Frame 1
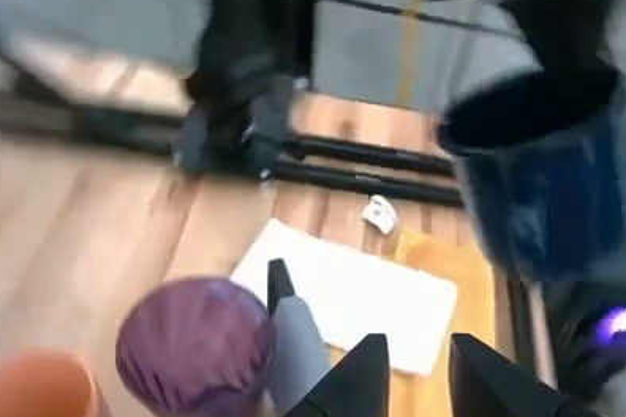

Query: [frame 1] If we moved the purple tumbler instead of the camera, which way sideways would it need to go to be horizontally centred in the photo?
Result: Right.
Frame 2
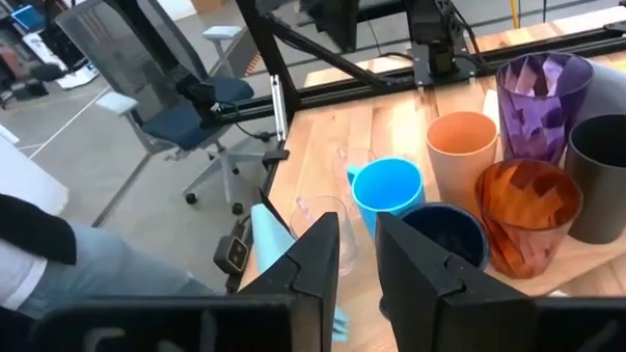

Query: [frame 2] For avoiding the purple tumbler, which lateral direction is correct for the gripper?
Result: Left.
